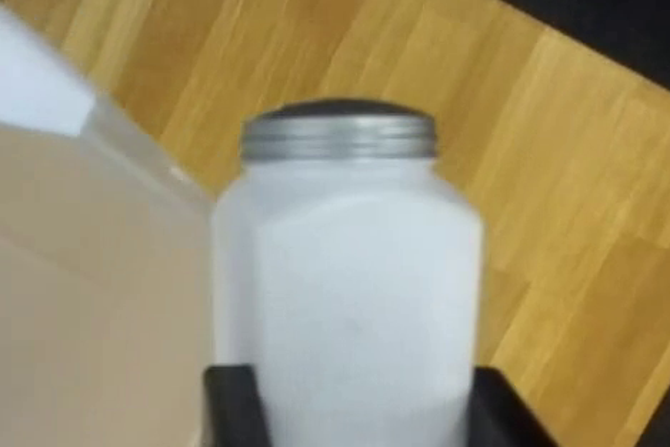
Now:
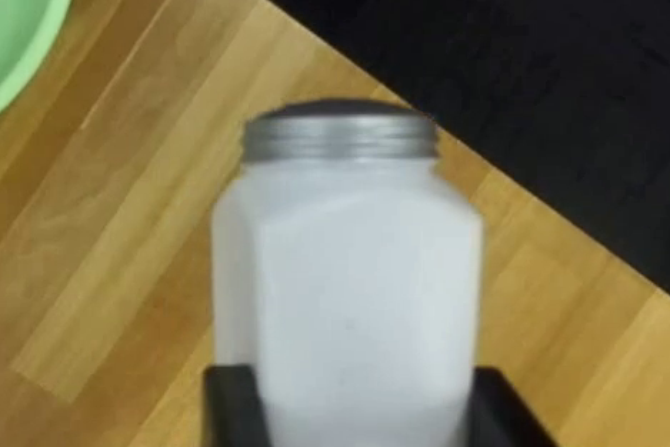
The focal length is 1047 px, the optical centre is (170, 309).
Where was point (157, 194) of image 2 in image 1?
[98, 19]
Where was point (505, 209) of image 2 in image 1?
out of view
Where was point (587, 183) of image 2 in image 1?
out of view
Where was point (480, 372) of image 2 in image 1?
on the gripper
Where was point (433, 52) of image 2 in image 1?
out of view
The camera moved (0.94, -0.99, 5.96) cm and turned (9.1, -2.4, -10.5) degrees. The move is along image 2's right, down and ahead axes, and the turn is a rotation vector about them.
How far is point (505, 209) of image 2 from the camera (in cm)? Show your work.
Same point in image 1: out of view, so can't triangulate
Depth ≈ 40.4 cm
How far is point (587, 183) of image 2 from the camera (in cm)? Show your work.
Same point in image 1: out of view, so can't triangulate
Depth ≈ 121.6 cm
